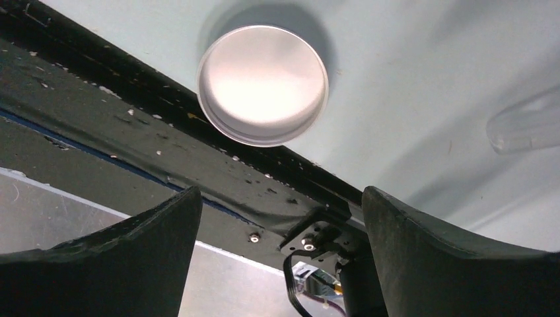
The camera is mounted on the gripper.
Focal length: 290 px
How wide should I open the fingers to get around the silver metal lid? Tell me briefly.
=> Probably around 8.5 centimetres.
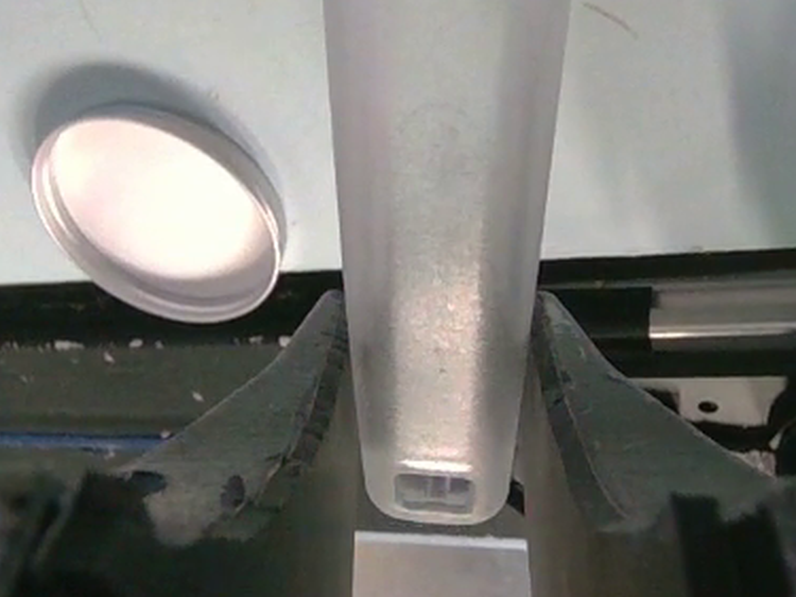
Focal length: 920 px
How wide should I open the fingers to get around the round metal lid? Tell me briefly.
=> Probably around 8.9 centimetres.
